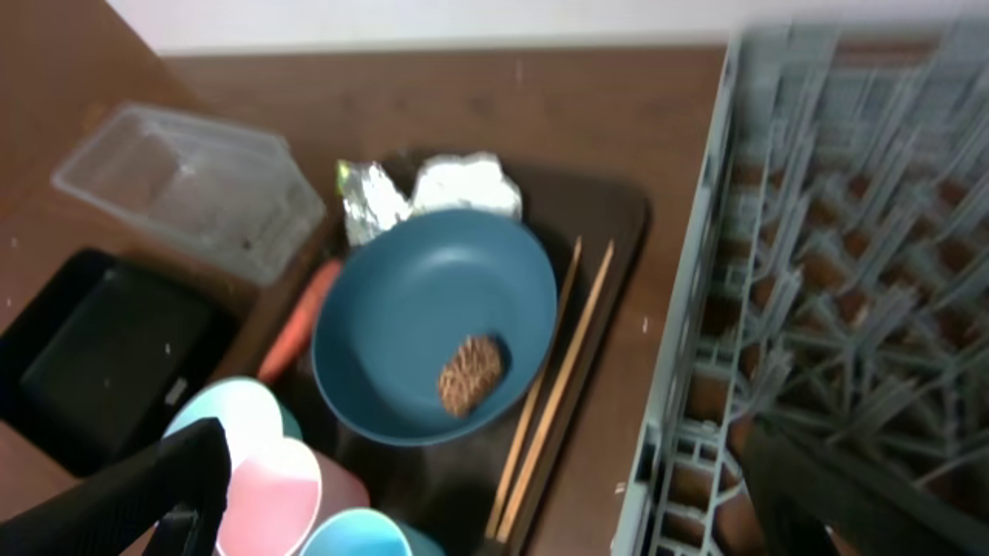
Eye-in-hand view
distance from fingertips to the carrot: 403 mm
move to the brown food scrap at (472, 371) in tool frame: left 15 mm, down 153 mm and forward 244 mm
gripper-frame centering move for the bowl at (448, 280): left 40 mm and down 122 mm
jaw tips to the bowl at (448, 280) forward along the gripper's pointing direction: 340 mm
